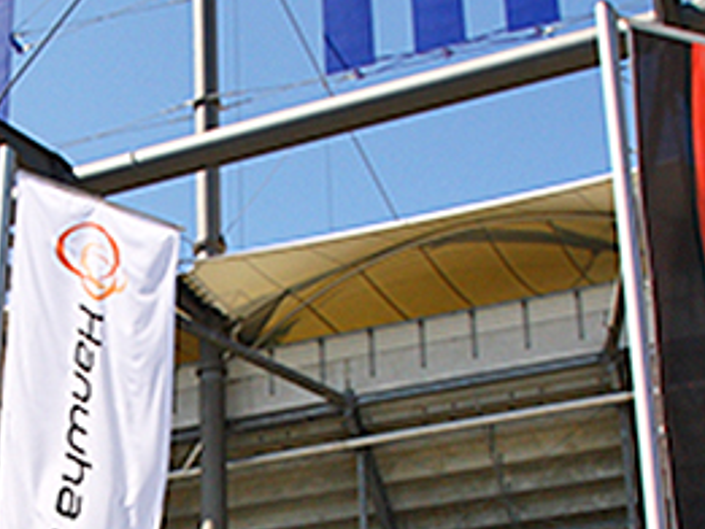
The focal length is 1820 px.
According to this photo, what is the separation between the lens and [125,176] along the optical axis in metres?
29.5

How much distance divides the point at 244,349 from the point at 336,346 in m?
3.26

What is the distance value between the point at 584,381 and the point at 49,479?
20.6 m

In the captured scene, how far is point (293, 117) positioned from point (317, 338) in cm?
1160

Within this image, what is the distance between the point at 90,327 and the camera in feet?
64.0

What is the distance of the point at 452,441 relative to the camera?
129 ft

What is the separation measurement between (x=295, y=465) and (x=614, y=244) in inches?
337

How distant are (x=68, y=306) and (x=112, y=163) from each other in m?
10.3

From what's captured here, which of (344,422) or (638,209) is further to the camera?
(344,422)

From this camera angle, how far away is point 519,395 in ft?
125

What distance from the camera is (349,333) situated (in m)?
38.8

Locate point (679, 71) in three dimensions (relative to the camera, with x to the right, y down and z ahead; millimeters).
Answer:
(3139, -1868, 18550)

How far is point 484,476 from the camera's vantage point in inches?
1570

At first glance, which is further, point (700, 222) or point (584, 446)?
point (584, 446)

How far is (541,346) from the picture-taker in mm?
37139

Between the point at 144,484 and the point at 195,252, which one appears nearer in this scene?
the point at 144,484

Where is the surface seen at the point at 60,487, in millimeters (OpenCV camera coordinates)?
(-2992, 2299, 18507)

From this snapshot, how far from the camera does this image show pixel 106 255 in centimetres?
1998

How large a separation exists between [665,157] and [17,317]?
6.75 metres

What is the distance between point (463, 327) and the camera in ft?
124

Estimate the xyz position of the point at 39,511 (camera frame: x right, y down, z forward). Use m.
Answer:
(-3.17, 2.51, 18.20)
